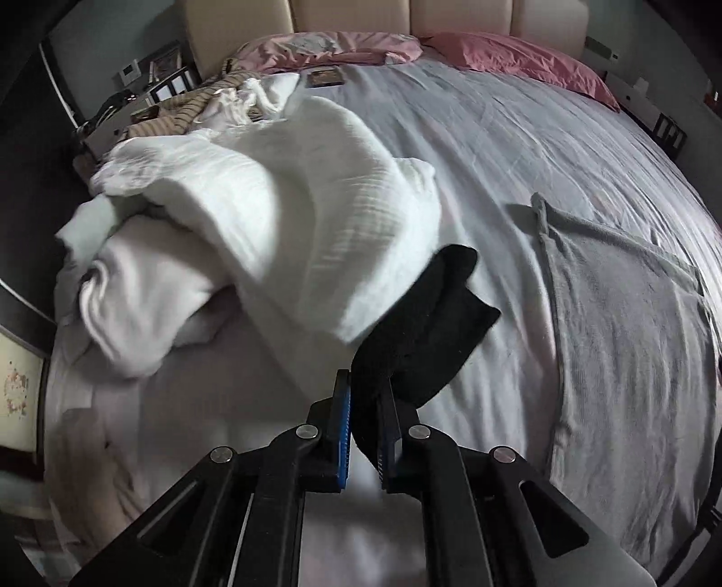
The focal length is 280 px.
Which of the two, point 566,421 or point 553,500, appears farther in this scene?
point 566,421

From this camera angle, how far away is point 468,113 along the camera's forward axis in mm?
385

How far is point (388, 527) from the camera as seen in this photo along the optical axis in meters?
0.14

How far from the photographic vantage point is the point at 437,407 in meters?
0.18

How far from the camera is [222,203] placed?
0.16 metres

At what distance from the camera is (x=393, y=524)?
5.54 inches

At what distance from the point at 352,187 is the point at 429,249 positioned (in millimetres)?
73

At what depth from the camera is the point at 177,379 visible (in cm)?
19.9

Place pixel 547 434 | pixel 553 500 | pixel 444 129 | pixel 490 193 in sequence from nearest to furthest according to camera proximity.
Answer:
pixel 553 500 < pixel 547 434 < pixel 490 193 < pixel 444 129

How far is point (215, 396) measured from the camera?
7.56 inches

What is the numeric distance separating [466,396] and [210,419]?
0.20 m

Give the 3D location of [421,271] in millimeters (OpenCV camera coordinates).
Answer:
(38, -21, 173)

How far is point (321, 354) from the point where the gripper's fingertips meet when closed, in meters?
0.04

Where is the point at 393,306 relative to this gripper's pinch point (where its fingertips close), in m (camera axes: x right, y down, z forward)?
(0.018, -0.034, 0.018)

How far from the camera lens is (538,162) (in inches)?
12.12

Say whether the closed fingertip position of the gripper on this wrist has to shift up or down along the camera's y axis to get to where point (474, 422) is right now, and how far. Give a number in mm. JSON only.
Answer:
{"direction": "down", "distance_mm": 46}

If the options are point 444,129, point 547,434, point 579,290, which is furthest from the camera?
point 444,129

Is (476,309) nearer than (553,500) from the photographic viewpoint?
No

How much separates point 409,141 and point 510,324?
28.7 cm

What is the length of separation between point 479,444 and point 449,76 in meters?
0.77

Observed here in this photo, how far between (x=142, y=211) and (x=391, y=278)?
0.788 feet

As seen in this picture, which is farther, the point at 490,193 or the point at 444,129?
the point at 444,129

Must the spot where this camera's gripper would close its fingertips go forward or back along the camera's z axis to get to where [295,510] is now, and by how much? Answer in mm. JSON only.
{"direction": "back", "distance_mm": 85}

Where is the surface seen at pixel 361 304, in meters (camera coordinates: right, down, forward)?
(0.000, 0.000, 0.155)

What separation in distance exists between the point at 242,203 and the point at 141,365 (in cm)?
15.2

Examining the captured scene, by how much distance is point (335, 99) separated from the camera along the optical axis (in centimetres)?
43.9

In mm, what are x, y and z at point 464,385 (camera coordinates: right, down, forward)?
(72, 57, 180)
